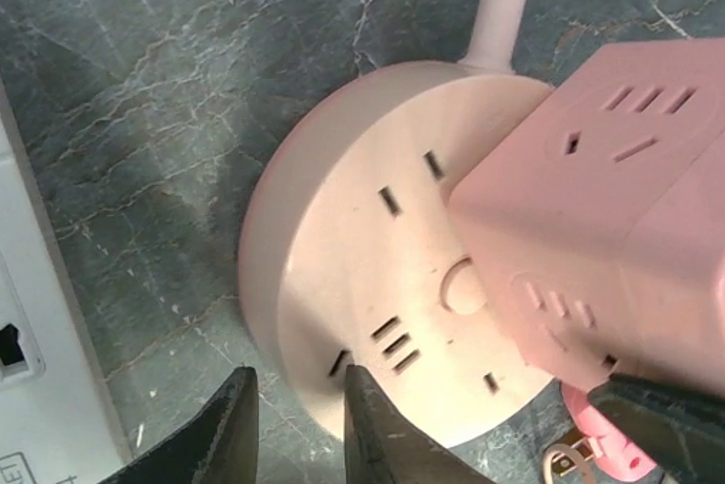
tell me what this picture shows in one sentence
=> a pale pink round power socket and a pink boxy one sit on a dark veined marble-look surface, with part of a white object on the left and dark gripper fingers at the bottom.
Report the distance the round socket near (x=362, y=287) lies ahead of the fingertips along the gripper's heading. I need it in cm. Tell me briefly.
=> Close to 1.1 cm.
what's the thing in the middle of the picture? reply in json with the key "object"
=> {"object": "power socket"}
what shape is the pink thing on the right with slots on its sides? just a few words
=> boxy, like a cube
